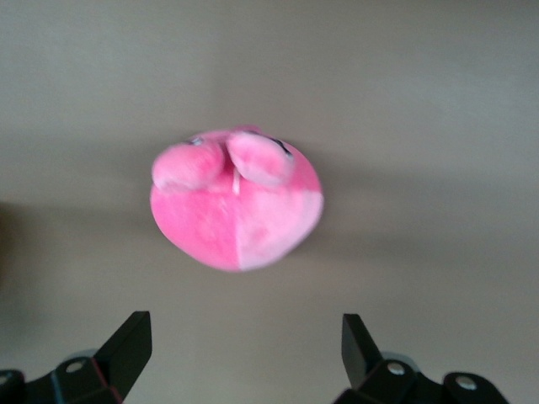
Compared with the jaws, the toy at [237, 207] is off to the left.
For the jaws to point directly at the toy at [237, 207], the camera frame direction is up.
